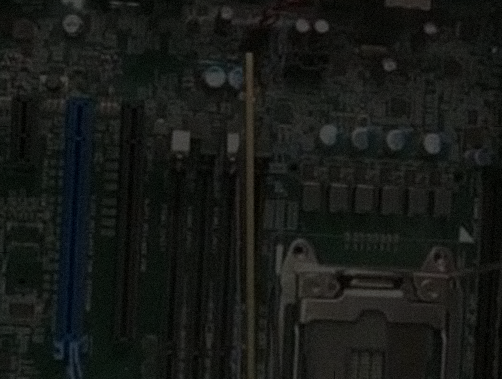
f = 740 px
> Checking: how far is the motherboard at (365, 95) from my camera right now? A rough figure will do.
0.30 m
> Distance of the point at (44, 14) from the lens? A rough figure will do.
0.28 m
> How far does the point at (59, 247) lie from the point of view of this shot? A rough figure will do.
0.28 m
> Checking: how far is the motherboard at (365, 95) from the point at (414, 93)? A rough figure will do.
0.02 m
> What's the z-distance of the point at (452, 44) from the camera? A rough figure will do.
0.30 m
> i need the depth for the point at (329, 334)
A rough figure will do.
0.29 m
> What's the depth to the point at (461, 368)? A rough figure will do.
0.30 m
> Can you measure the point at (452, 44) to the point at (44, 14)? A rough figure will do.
0.16 m
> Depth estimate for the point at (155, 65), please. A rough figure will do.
0.29 m
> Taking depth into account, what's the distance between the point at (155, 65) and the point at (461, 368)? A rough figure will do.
0.17 m
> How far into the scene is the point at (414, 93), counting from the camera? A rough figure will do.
0.30 m
